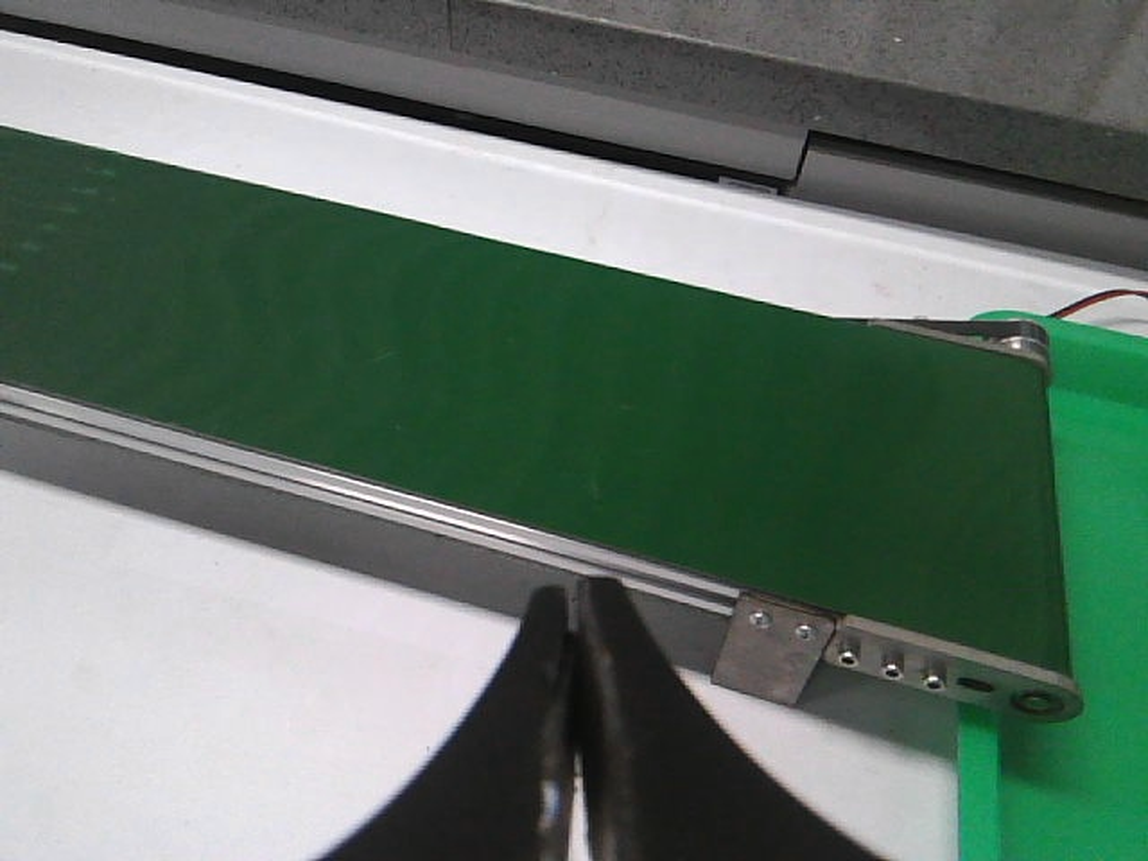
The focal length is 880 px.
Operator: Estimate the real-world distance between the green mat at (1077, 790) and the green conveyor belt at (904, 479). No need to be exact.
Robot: Somewhere around 13 centimetres.
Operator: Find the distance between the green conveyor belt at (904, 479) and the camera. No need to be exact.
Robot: The green conveyor belt at (904, 479) sits about 33 centimetres away.
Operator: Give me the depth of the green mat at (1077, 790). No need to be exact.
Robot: I'd estimate 33 centimetres.
